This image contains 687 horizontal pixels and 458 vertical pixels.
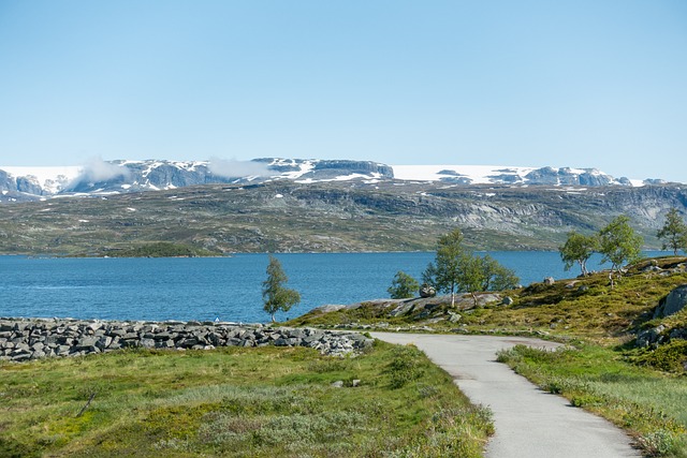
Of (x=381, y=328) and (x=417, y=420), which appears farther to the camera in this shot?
(x=381, y=328)

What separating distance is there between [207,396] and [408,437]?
14.4 m

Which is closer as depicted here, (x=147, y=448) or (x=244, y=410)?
(x=147, y=448)

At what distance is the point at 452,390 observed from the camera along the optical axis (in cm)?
2728

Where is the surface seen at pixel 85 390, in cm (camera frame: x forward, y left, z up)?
(3469, 1420, -891)

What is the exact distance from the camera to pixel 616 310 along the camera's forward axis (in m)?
70.1

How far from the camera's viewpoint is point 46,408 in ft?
102

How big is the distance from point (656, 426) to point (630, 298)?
2408 inches

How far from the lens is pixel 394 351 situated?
4444 cm

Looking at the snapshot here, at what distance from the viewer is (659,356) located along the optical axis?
3709 centimetres

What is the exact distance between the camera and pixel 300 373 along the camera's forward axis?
3888cm

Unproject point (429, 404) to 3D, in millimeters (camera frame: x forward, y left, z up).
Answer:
(24969, -3420, -6968)

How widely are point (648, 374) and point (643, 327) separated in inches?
702

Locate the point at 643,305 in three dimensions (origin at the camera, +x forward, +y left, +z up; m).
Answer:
(69.00, -32.82, -8.34)

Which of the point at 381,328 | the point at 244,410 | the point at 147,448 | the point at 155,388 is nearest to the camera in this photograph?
the point at 147,448

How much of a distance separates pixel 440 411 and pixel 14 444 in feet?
54.0

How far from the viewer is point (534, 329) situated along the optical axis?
211 ft

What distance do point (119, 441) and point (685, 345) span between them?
104ft

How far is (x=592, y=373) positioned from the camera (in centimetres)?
3472

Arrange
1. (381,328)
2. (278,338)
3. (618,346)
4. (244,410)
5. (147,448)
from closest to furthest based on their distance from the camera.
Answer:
(147,448) < (244,410) < (618,346) < (278,338) < (381,328)

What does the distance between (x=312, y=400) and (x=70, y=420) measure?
10.7 metres

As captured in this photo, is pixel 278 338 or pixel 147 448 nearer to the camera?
pixel 147 448

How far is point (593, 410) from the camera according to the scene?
2350 centimetres
